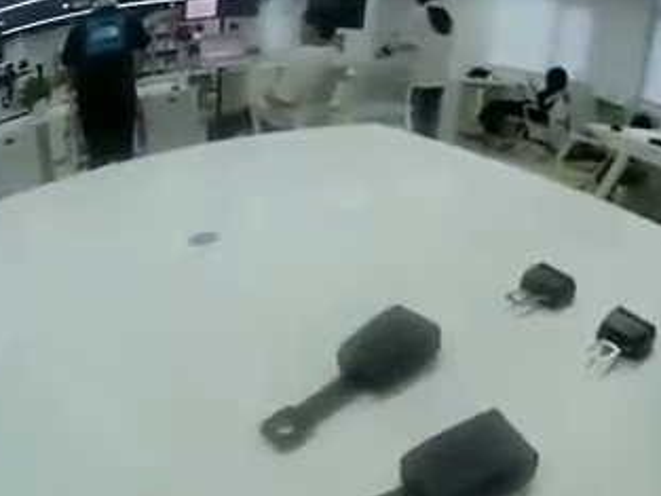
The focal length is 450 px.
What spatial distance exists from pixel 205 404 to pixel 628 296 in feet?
1.52

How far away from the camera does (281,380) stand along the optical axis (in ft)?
1.08

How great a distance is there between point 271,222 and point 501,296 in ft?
1.04

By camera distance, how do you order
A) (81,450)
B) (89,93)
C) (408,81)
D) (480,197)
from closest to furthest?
(81,450) → (480,197) → (89,93) → (408,81)

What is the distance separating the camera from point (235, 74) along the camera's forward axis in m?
2.97

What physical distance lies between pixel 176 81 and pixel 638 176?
356.4 centimetres

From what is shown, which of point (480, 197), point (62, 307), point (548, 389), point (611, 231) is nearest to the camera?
point (548, 389)

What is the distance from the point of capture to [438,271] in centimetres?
48.7

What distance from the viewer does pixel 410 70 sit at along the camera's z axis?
396.5 cm

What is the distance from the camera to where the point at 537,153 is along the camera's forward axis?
3905 mm

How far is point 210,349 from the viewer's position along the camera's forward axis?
0.36m

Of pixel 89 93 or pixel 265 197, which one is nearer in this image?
pixel 265 197

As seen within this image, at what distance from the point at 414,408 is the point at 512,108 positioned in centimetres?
468.0

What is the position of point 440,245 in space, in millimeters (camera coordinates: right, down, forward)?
(136, -3, 545)

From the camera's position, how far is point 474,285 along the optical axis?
45.7 centimetres

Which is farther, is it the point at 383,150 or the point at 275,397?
the point at 383,150

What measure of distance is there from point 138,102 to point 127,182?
1.84 m

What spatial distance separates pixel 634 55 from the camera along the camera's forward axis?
13.400 feet

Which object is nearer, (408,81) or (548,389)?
(548,389)

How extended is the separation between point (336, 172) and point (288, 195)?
0.16 m

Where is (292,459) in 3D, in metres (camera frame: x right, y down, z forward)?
(-0.029, 0.132, 0.263)

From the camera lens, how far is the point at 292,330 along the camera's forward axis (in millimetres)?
388

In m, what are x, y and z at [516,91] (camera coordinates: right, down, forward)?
(1.965, -1.793, 4.448)
